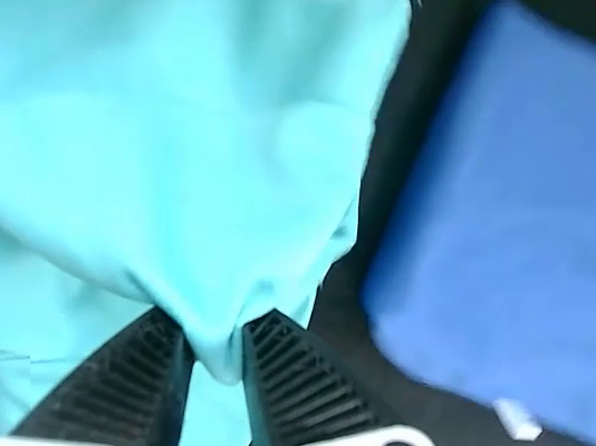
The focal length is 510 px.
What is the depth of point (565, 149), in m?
0.21
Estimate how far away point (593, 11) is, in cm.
21.1
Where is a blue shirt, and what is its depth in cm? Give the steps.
Location: (501, 236)
Opposite edges: (482, 19), (482, 401)
Span in the image = 401 - 19 = 382 px
True span ~ 16.1 cm
Depth = focal length * true span / span in the image = 510 * 16.1 / 382 = 21.5 cm
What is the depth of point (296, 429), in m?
0.09
